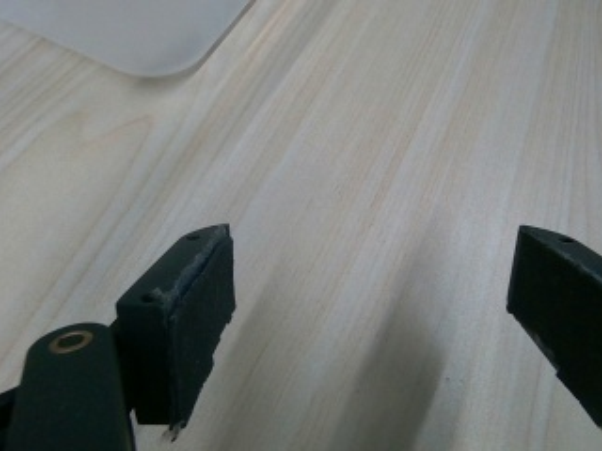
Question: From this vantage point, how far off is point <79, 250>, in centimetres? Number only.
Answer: 12.9

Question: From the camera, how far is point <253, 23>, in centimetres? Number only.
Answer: 17.1

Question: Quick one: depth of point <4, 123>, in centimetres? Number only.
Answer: 14.6

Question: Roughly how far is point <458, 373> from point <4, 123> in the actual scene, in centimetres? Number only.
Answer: 16.8

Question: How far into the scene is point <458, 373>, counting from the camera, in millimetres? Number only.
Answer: 118

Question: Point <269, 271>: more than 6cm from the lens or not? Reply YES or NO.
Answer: YES

